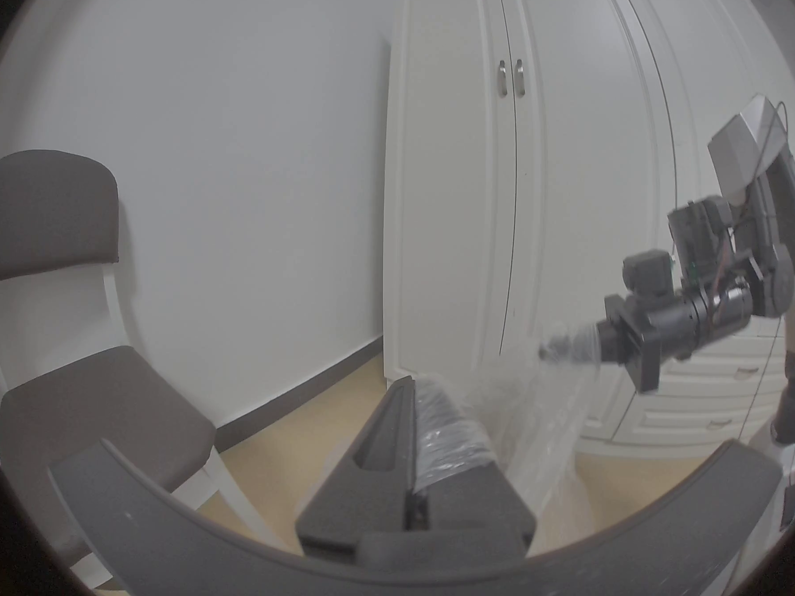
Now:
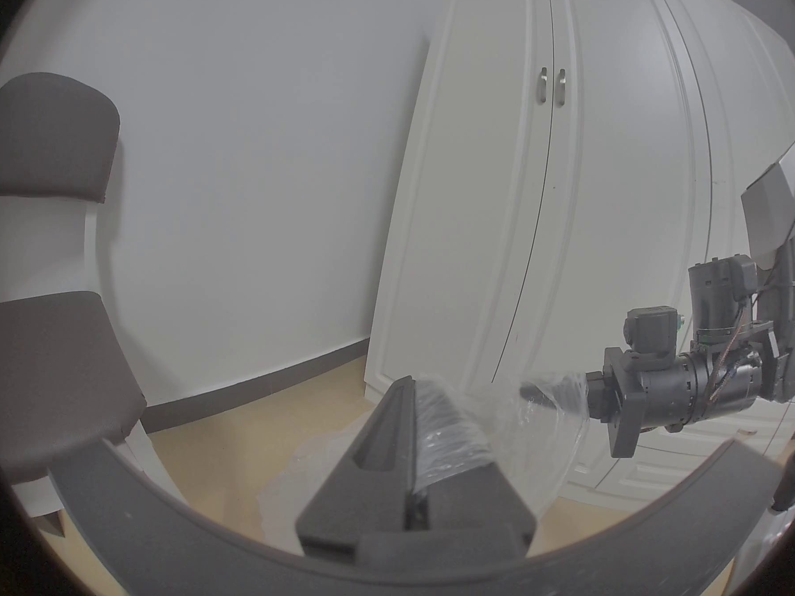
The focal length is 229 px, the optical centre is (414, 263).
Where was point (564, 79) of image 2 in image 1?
[521, 69]
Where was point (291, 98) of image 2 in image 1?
[270, 129]
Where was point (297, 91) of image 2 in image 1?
[274, 122]
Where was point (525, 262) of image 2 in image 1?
[510, 246]
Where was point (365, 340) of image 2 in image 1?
[379, 339]
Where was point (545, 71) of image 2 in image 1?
[503, 63]
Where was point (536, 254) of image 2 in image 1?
[518, 237]
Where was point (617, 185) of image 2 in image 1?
[583, 163]
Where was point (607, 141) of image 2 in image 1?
[569, 123]
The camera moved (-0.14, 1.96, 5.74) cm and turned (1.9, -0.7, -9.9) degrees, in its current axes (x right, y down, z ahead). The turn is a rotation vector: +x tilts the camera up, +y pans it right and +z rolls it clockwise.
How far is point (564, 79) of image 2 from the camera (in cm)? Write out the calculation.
Match in image 1: (521, 69)
Lens distortion: too large to triangulate
Depth: about 39.6 cm
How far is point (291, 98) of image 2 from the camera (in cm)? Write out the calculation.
Match in image 1: (270, 129)
Lens distortion: too large to triangulate
Depth: about 49.3 cm
